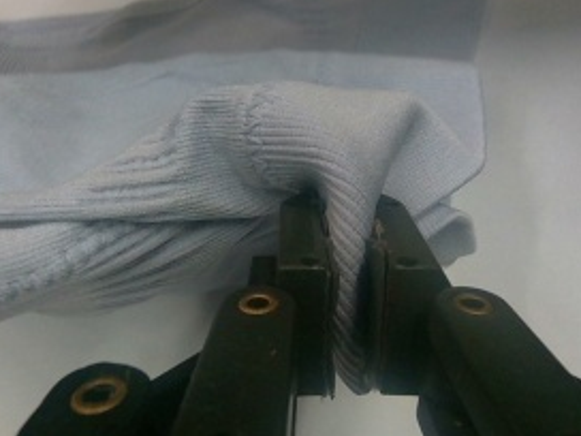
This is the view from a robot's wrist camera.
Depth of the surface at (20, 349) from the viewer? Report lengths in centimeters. I'd say 21.5 centimeters.
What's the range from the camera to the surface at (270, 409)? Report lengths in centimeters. Depth: 5.4 centimeters.
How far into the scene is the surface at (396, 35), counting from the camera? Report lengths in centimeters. Roughly 23.3 centimeters.
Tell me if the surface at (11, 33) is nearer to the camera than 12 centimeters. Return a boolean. false
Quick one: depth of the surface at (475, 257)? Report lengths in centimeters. 19.1 centimeters.
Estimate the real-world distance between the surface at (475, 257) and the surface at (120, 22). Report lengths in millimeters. It's about 236 millimeters.
